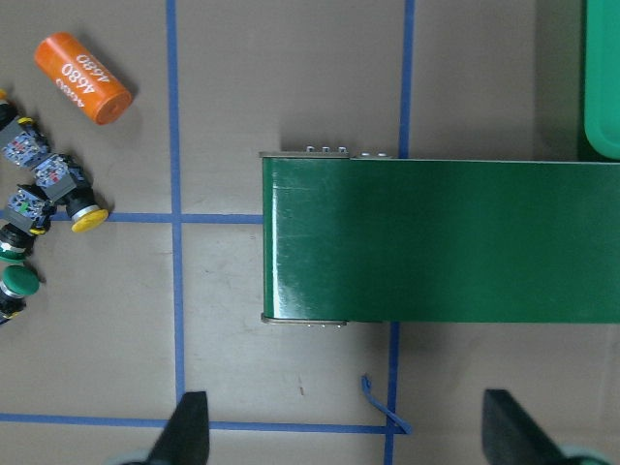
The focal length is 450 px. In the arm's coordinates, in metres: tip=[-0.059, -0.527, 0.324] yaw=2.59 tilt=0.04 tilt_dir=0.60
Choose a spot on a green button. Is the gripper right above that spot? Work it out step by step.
Green button: at (20, 280)
Where the gripper would land: (330, 258)
Error right in the image ≈ -0.323 m
Error up in the image ≈ -0.030 m
Image right, in the arm's axes = (cos(yaw), sin(yaw)) = (cos(2.59), sin(2.59)) = (-0.852, 0.524)
Image up, in the arm's axes = (-sin(yaw), cos(yaw)) = (-0.524, -0.852)
Move = error right × image right + error up × image up = -0.323 × (-0.852, 0.524) + (-0.030) × (-0.524, -0.852) = (0.291, -0.144) m
Target = tip + move = (-0.059, -0.527) + (0.291, -0.144) = (0.232, -0.671) m
Length of the move = √(0.291² + (-0.144)²) = 0.325 m
Lined up (within 0.02 m)? 0.325 ≥ 0.02, so no
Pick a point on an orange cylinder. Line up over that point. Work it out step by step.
Orange cylinder: at (61, 57)
Where the gripper would land: (330, 258)
Error right in the image ≈ -0.249 m
Error up in the image ≈ 0.187 m
Image right, in the arm's axes = (cos(yaw), sin(yaw)) = (cos(2.59), sin(2.59)) = (-0.852, 0.524)
Image up, in the arm's axes = (-sin(yaw), cos(yaw)) = (-0.524, -0.852)
Move = error right × image right + error up × image up = -0.249 × (-0.852, 0.524) + 0.187 × (-0.524, -0.852) = (0.114, -0.290) m
Target = tip + move = (-0.059, -0.527) + (0.114, -0.290) = (0.055, -0.817) m
Length of the move = √(0.114² + (-0.290)²) = 0.312 m
Already lined up (within 0.02 m)? 0.312 ≥ 0.02, so no
